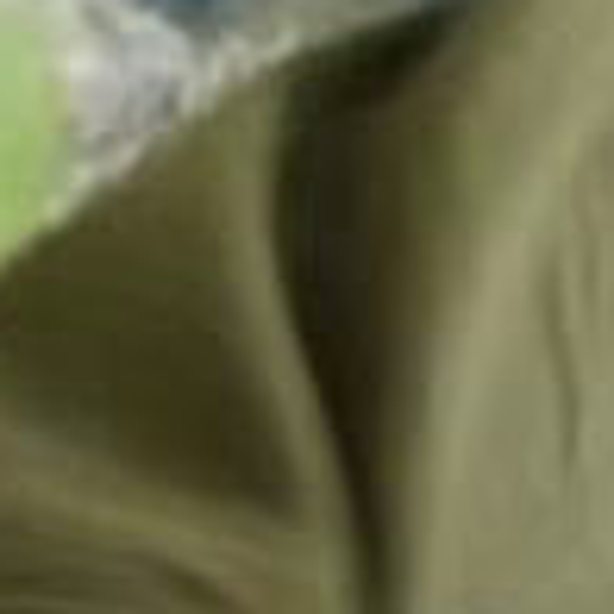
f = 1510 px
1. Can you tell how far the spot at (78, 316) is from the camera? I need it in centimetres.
25.5 cm
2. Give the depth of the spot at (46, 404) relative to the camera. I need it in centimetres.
24.9 cm
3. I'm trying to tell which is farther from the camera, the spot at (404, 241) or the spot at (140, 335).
the spot at (404, 241)
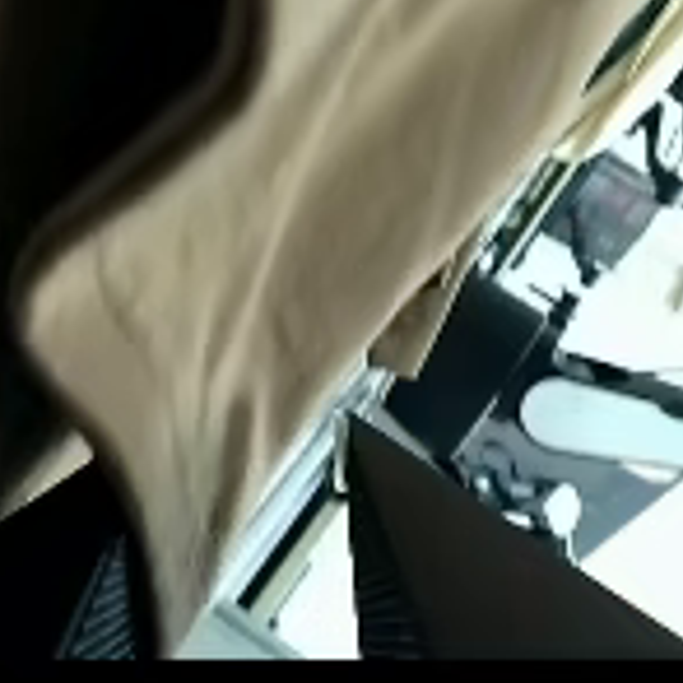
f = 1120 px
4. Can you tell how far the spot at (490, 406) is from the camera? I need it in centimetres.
84.2 cm
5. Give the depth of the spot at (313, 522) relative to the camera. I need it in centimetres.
99.2 cm
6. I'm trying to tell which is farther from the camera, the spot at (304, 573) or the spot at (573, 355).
the spot at (304, 573)
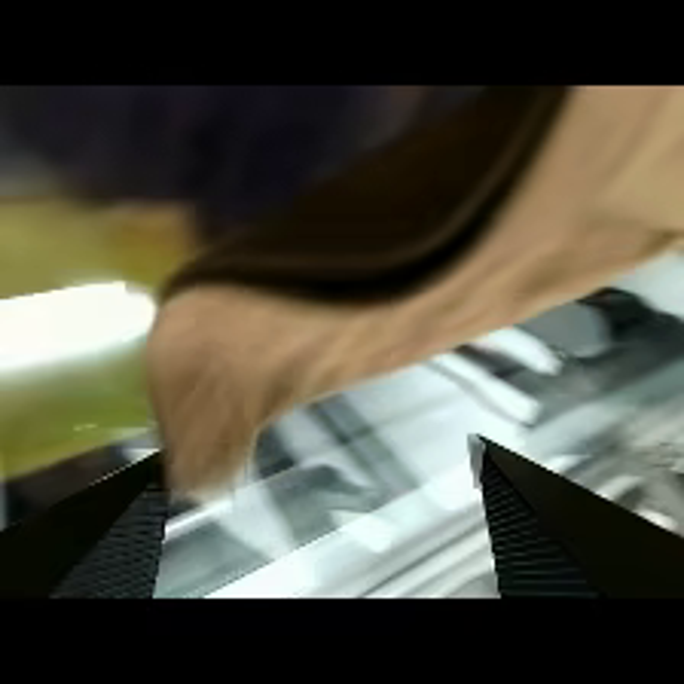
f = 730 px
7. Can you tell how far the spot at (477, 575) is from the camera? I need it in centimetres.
40.1 cm
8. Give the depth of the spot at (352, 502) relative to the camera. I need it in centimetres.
28.7 cm
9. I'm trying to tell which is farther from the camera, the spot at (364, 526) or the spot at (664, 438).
the spot at (664, 438)
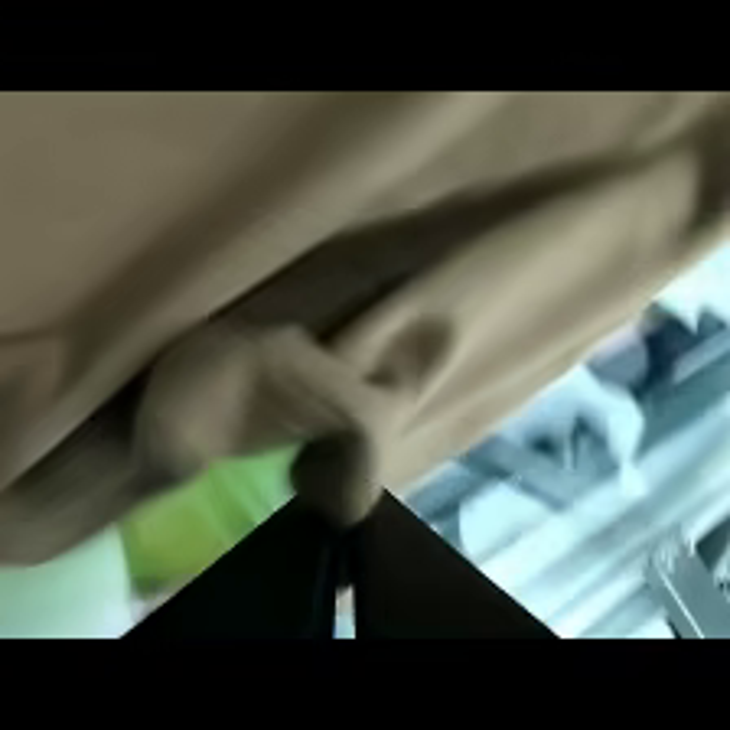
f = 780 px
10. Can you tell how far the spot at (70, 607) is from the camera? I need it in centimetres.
24.1 cm
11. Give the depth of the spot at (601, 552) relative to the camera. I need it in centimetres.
45.7 cm
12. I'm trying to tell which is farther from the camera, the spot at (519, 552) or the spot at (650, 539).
the spot at (650, 539)
